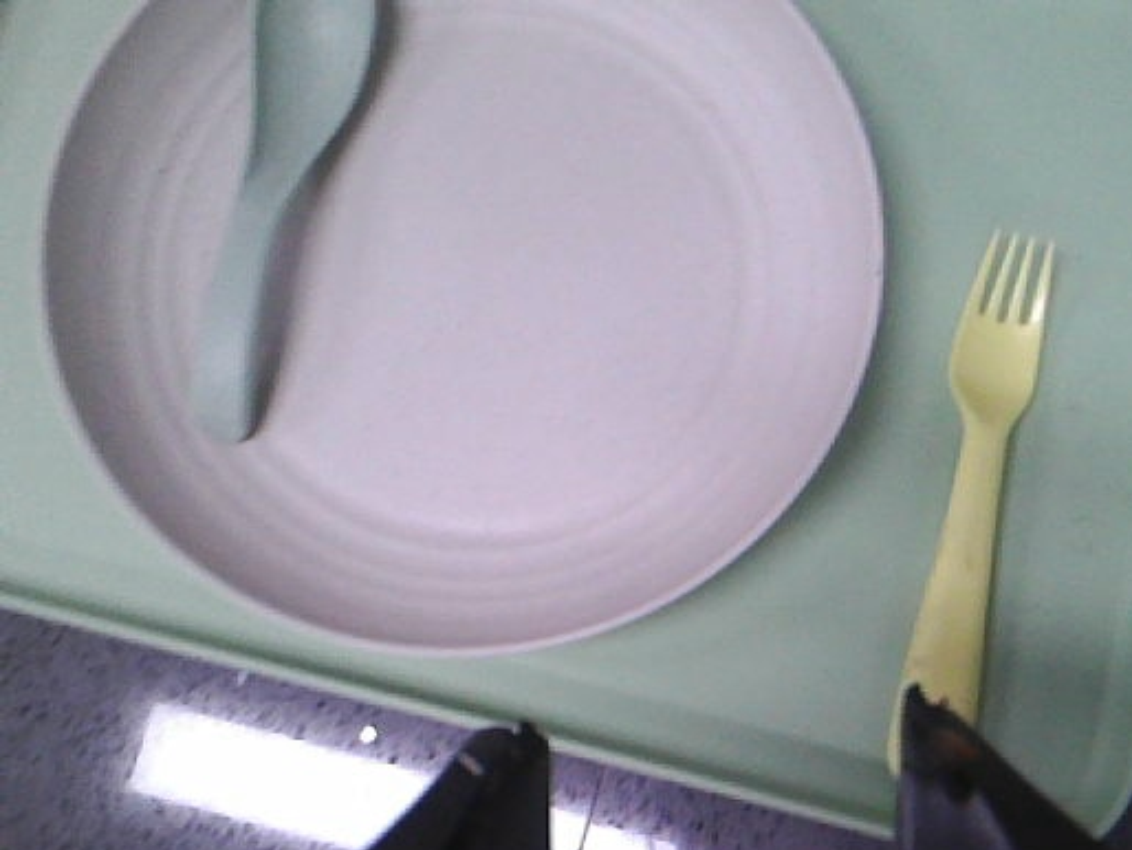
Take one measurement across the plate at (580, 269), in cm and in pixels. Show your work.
Real size ~ 21.7 cm
Edge pixels: (51, 327), (873, 327)
Apparent size = 873 - 51 = 822 px
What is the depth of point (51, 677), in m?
0.307
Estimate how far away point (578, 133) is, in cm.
32.5
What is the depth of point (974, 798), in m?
0.092
